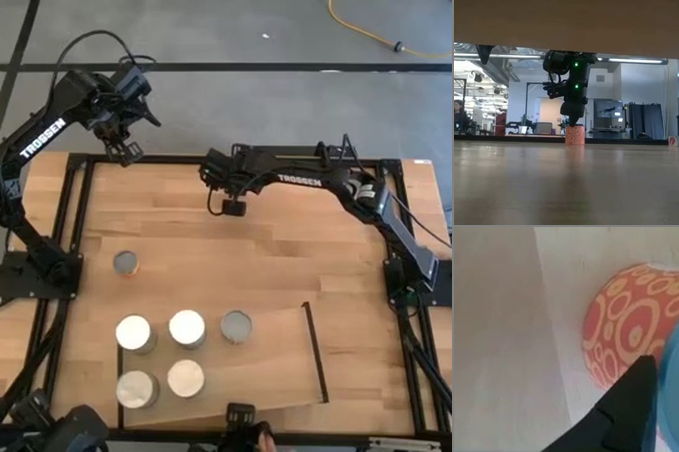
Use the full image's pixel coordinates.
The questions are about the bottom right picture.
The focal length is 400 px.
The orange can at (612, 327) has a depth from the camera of 0.129 m.
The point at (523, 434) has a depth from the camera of 0.157 m.
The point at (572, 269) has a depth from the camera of 0.148 m.
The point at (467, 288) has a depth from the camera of 0.138 m.
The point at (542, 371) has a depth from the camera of 0.154 m.
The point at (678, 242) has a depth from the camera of 0.161 m.
